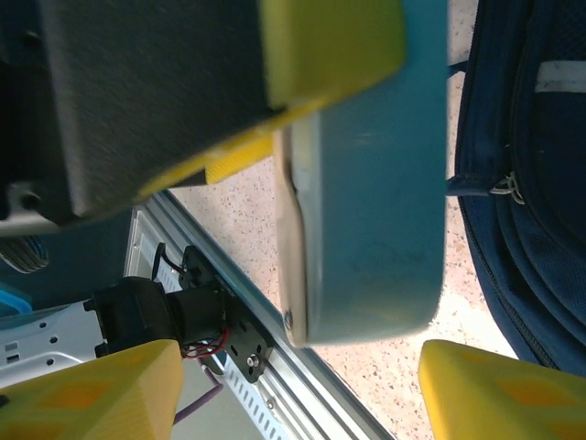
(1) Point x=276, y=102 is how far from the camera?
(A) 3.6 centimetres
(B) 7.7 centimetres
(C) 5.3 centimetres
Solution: (C) 5.3 centimetres
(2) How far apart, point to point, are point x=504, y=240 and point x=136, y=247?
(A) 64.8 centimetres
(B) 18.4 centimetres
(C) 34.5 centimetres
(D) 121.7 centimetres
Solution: (A) 64.8 centimetres
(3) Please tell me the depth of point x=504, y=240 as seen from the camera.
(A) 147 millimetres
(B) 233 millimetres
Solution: (A) 147 millimetres
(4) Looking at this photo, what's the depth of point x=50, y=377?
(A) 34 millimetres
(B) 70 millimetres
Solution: (B) 70 millimetres
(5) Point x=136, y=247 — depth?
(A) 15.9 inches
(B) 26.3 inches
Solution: (B) 26.3 inches
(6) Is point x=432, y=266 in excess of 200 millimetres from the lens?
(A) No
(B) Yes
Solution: (A) No
